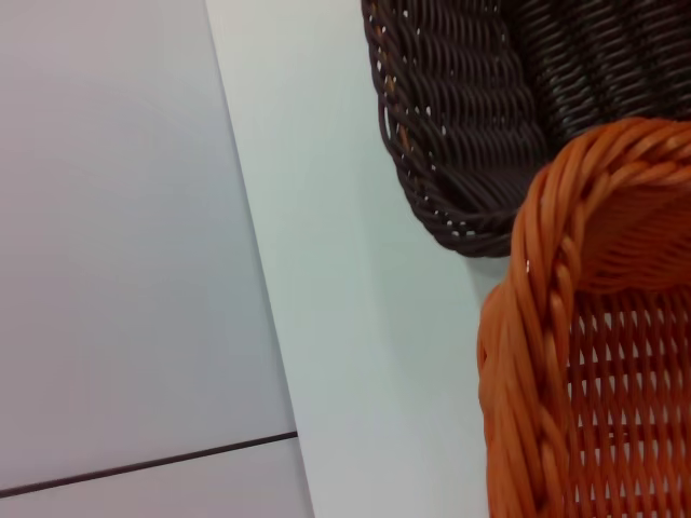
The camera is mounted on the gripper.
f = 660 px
| lens-to-pixel (269, 59) distance | 47.8 centimetres. |
| pixel (131, 87) camera range | 45.3 centimetres. |
| distance camera to pixel (26, 200) | 37.2 centimetres. |
